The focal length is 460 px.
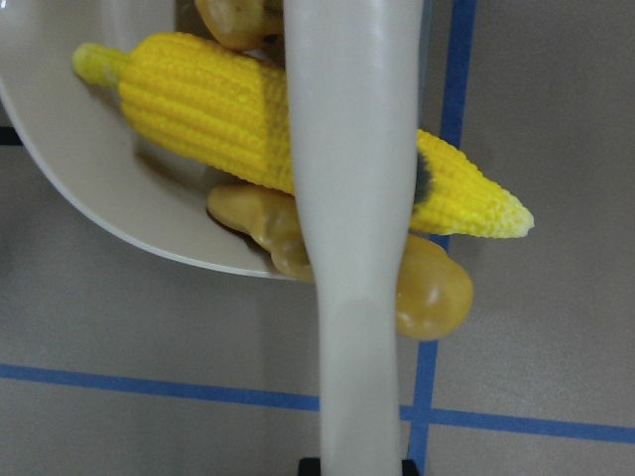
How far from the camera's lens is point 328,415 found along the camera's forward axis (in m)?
0.129

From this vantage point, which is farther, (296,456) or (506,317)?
(296,456)

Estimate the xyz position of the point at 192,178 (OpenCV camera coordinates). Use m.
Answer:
(-0.064, -0.029, 0.233)

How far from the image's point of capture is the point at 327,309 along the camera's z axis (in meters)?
0.128

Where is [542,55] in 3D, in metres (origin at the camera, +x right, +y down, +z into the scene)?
(0.100, -0.081, 0.204)

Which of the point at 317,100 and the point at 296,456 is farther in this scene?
the point at 296,456

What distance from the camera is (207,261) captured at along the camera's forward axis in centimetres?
20.1

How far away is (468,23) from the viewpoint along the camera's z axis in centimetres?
20.5

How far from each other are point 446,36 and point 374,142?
0.117 metres

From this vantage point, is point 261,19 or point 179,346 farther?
point 179,346

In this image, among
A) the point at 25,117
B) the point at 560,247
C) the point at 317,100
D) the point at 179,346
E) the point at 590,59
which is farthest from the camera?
the point at 179,346

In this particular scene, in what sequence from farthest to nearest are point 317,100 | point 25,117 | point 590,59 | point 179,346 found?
1. point 179,346
2. point 590,59
3. point 25,117
4. point 317,100

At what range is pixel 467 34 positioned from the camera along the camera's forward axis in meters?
0.206

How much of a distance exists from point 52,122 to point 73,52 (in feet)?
0.126

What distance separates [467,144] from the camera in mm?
218

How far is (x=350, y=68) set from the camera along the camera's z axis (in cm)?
11.8

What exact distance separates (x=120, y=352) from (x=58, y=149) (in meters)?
0.137

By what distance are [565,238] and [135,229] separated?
7.91 inches

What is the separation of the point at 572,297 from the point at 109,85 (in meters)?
0.242

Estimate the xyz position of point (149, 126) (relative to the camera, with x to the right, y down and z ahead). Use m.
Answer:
(-0.071, -0.046, 0.191)

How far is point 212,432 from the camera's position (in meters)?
0.281

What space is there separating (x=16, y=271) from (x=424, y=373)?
0.243m

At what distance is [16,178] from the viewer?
0.833 ft
